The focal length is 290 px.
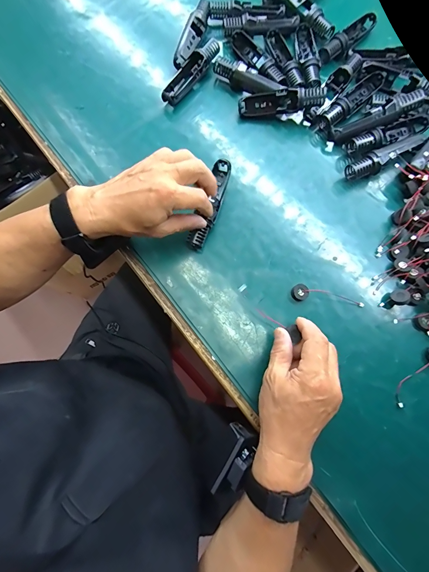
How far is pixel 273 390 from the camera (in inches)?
11.61

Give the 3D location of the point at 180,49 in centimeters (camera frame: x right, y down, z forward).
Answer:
(-5.3, -37.0, 45.1)

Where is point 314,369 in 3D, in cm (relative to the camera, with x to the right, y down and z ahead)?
(9.7, 8.1, 27.9)

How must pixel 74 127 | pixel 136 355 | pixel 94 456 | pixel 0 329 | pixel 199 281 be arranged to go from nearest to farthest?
pixel 94 456
pixel 199 281
pixel 74 127
pixel 136 355
pixel 0 329

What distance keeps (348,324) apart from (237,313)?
0.470ft

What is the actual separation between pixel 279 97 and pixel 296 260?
0.826 feet

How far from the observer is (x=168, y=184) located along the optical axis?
30.8 cm

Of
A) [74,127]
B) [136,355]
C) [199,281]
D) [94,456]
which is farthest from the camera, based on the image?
[136,355]

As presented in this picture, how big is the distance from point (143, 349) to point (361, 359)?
387 millimetres

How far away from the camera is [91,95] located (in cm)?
45.8

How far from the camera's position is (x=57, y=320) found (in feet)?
3.56

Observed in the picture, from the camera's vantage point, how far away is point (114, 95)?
0.46m

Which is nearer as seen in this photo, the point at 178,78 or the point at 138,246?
the point at 138,246

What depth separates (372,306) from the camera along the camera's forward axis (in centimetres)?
37.6

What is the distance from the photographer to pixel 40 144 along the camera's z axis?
0.43m

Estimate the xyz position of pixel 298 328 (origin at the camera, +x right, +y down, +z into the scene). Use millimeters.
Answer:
(95, 48, 327)

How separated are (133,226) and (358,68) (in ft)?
1.40

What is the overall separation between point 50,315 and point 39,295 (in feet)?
0.28

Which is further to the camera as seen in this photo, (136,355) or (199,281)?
(136,355)

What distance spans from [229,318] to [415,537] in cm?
32.0

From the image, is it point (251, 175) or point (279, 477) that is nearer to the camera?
point (279, 477)

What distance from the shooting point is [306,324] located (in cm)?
31.6

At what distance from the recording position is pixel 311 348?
0.29m
